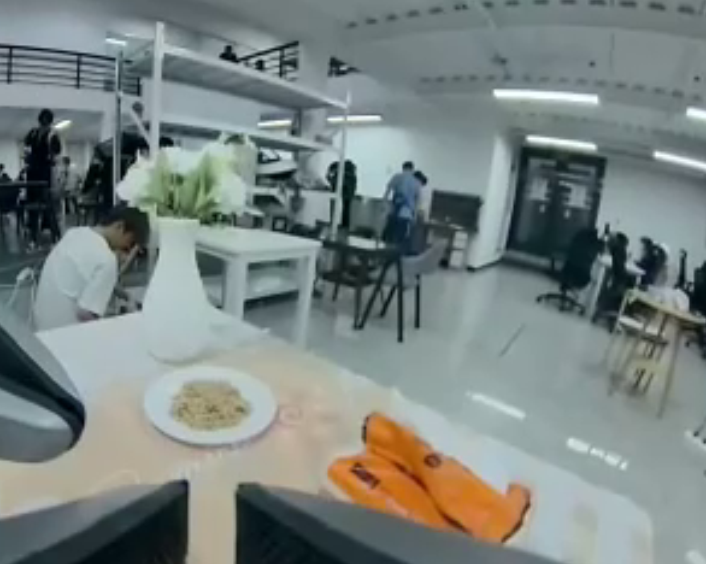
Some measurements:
> Does the gap between the lens and the point at 524,181 exceed 20 m?
no
> Depth of the point at 338,210 from the viewer (m)? Number only.
3.55
> When you look at this photo, can you tell me which of the two, the point at 473,309 or the point at 251,312, is positioned farther away from the camera that took it?
point at 473,309
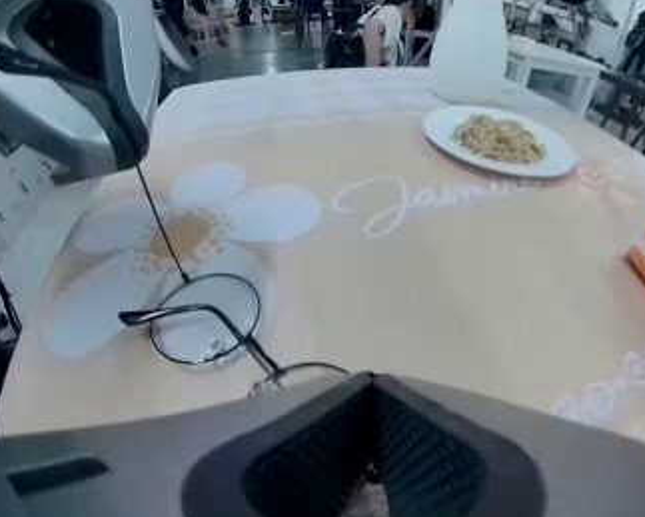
> Does the gap between the lens and the point at 610,64 exceed 1.3 m?
yes
> Depth of the point at 592,212 from the viewer (m)? Number only.
0.17
> When you look at this photo, can you tell me which of the two, the point at 520,306 or the point at 146,248, is positioned farther away from the camera that took it?
point at 146,248
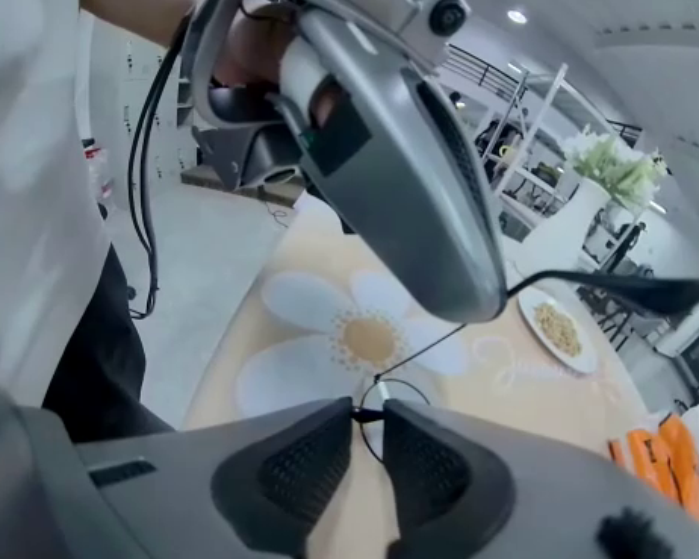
> Does the gap between the lens and the point at 338,277 exceed 0.1 m?
yes
> Depth of the point at 321,231 from the viewer (m)? Number only.
0.27
> When you look at this photo, can you tell me which of the two, the point at 518,146 or the point at 280,350, is positioned farther away from the camera that took it?
point at 518,146
